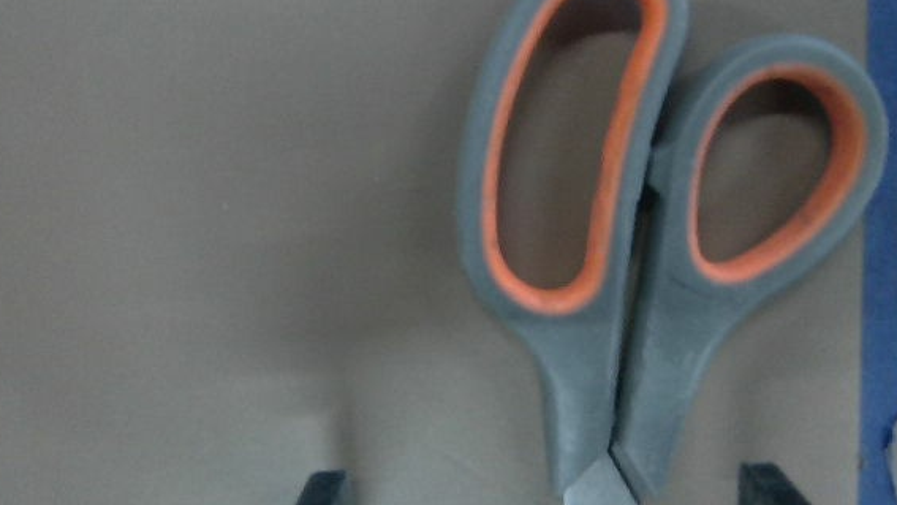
Does the scissors have to be pushed rightward to align with the gripper, assuming the gripper remains in place?
Options: No | Yes
No
Would the gripper's fingertips need to travel 27 millimeters or less in a straight line to reach the handle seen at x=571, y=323?
Options: Yes | No
No
